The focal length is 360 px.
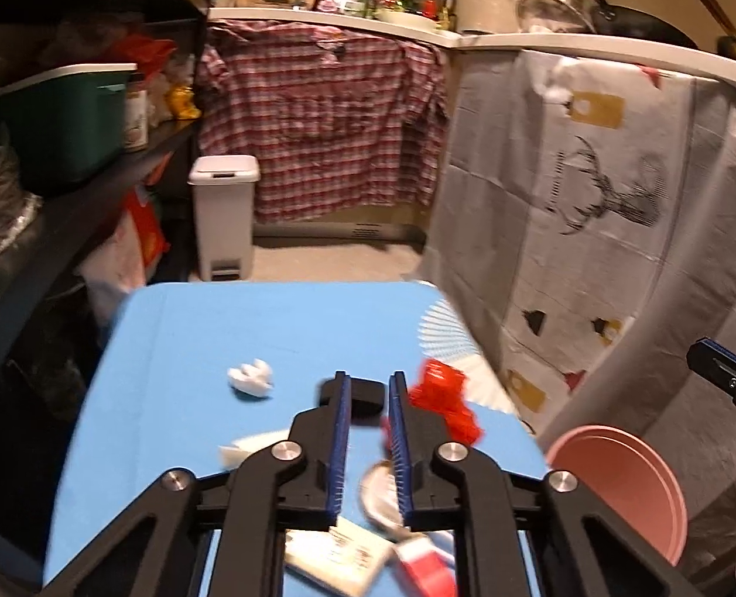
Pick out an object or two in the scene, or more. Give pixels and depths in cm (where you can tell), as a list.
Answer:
- white crumpled tissue (252, 376): 33.2 cm
- blue table (184, 356): 36.5 cm
- red plastic bag (447, 397): 26.4 cm
- white printed packet (339, 555): 20.1 cm
- red packet (430, 584): 18.2 cm
- clear plastic lid (380, 499)

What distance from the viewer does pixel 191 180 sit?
0.826 metres

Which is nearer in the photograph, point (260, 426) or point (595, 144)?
point (260, 426)

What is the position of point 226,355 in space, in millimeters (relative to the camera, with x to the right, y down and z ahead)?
(-159, 65, 380)

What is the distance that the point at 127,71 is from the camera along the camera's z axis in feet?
1.279

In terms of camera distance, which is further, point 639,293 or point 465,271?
point 465,271

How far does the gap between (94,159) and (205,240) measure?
588 millimetres

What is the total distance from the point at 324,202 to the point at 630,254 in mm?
957

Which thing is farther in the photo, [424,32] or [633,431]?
[424,32]

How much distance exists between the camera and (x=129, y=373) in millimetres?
324

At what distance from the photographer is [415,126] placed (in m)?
1.105

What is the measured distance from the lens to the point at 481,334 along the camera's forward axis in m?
0.934

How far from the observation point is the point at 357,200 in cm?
122.2

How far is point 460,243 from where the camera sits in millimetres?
1033

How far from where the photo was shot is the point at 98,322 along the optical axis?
1.568 feet

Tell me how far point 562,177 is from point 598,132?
0.380 feet

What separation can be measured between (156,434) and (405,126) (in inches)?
44.72

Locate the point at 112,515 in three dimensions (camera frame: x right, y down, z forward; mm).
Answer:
(-207, 177, 196)
